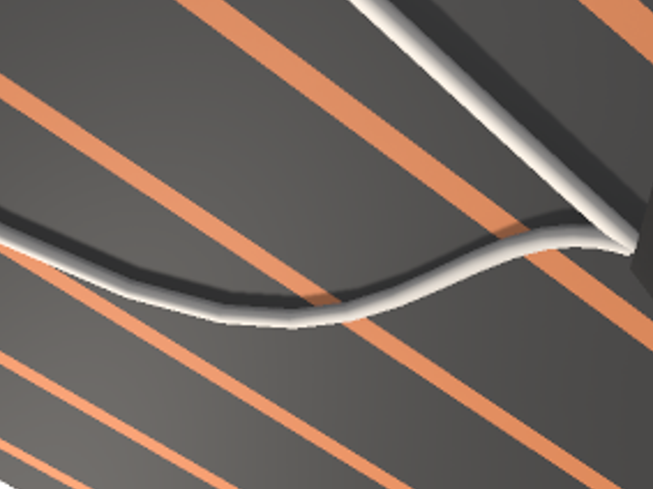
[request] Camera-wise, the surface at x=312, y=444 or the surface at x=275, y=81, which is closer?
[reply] The surface at x=275, y=81 is closer to the camera.
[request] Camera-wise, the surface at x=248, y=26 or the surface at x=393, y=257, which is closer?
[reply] The surface at x=248, y=26 is nearer.
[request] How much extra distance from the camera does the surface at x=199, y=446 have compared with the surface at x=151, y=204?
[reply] Roughly 69 mm.
